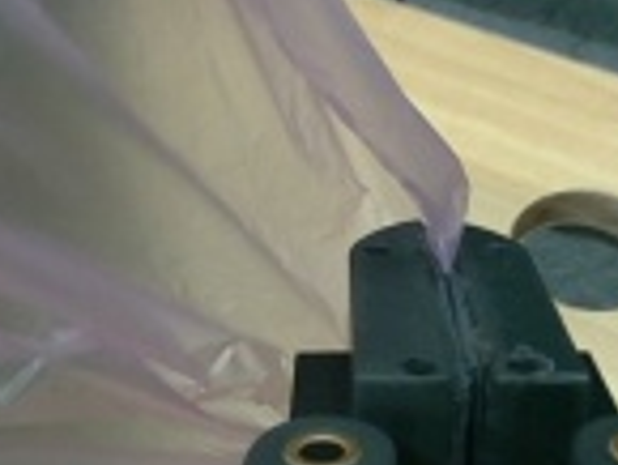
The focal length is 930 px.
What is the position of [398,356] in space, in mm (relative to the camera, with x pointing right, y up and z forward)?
(8, -11, 81)

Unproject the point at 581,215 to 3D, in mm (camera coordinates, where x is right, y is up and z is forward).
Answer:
(93, 6, 312)

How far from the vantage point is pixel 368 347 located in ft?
0.27

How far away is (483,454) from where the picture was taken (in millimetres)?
77

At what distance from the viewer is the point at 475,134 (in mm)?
329

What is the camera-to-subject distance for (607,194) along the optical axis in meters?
0.30

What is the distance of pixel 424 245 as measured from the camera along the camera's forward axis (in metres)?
0.11

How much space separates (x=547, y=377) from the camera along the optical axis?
0.08 m

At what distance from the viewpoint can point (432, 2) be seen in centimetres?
143.9

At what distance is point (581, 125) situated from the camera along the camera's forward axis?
0.33 m

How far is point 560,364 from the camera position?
78 millimetres
